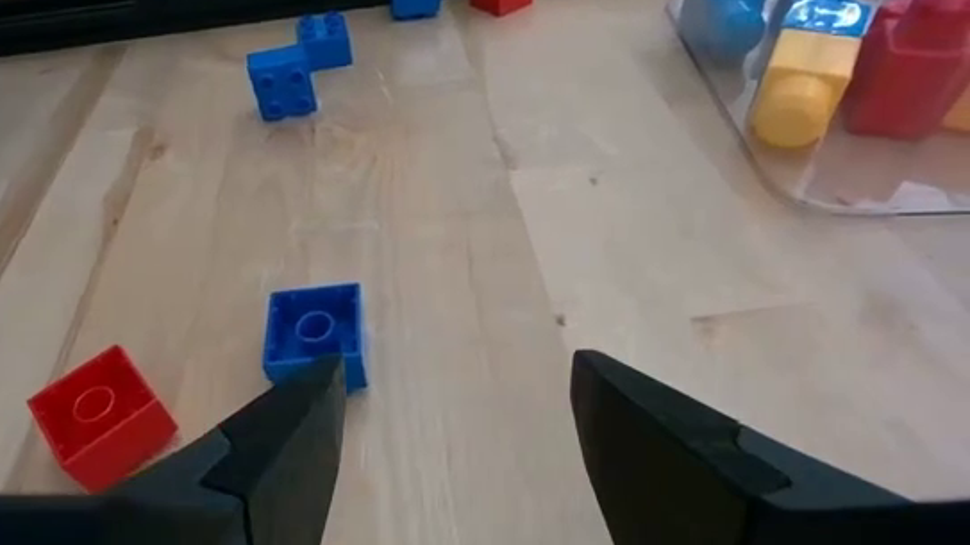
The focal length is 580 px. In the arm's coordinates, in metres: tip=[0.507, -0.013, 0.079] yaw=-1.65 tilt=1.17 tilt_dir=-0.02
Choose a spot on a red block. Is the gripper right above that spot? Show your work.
Red block: pixel (108, 426)
Where the gripper would land: (480, 540)
Error right in the picture ≈ -0.113 m
Error up in the picture ≈ 0.031 m
Picture right, in the arm's axes = (cos(yaw), sin(yaw)) = (cos(-1.65), sin(-1.65)) = (-0.079, -0.997)
Picture up, in the arm's axes = (-sin(yaw), cos(yaw)) = (0.997, -0.079)
Move = error right × picture right + error up × picture up = -0.113 × (-0.079, -0.997) + 0.031 × (0.997, -0.079) = (0.040, 0.110) m
New position = tip + move = (0.507, -0.013) + (0.040, 0.110) = (0.547, 0.097) m
Length of the move = √(0.040² + 0.110²) = 0.117 m
Lined up (within 0.02 m)? 0.117 ≥ 0.02, so no
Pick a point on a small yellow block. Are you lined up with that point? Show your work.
Small yellow block: pixel (806, 77)
Where the gripper would land: (480, 540)
Error right in the picture ≈ 0.161 m
Error up in the picture ≈ 0.176 m
Picture right, in the arm's axes = (cos(yaw), sin(yaw)) = (cos(-1.65), sin(-1.65)) = (-0.079, -0.997)
Picture up, in the arm's axes = (-sin(yaw), cos(yaw)) = (0.997, -0.079)
Move = error right × picture right + error up × picture up = 0.161 × (-0.079, -0.997) + 0.176 × (0.997, -0.079) = (0.163, -0.174) m
New position = tip + move = (0.507, -0.013) + (0.163, -0.174) = (0.670, -0.187) m
Length of the move = √(0.163² + (-0.174)²) = 0.238 m
Lined up (within 0.02 m)? 0.238 ≥ 0.02, so no
